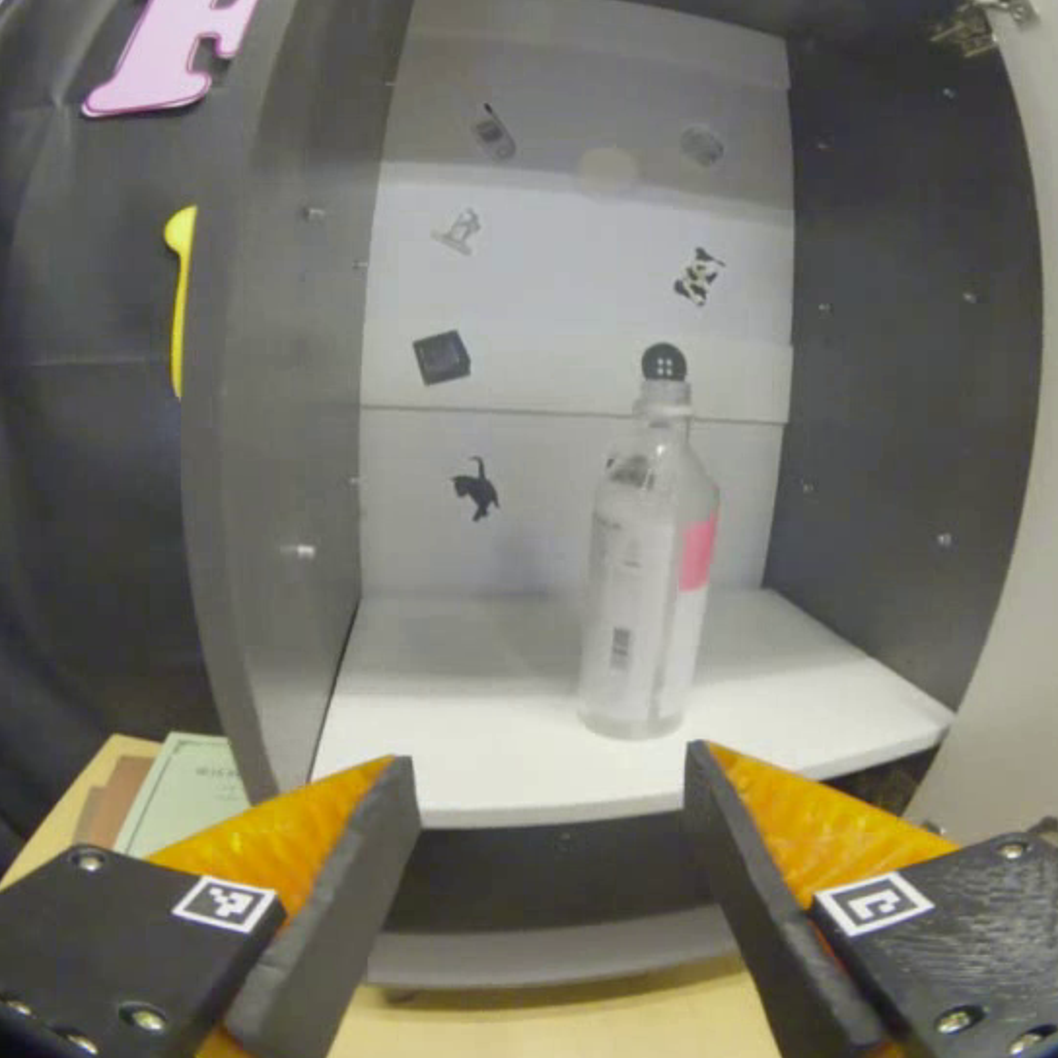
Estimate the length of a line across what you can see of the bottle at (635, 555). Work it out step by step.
Physical size ≈ 6.0 cm
Opposite edges: (592, 550), (710, 564)
Size in pixels = √((710 - 592)² + (564 - 550)²) = 119 px
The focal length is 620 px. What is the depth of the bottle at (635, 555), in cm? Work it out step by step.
Depth = focal length × physical size / size in pixels = 620 × 6.0 / 119 = 31.3 cm
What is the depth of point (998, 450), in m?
0.293
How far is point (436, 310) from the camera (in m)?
0.478
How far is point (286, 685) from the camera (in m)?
0.228
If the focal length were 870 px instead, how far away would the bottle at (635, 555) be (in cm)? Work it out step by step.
Depth = focal length × physical size / size in pixels = 870 × 6.0 / 119 = 43.9 cm
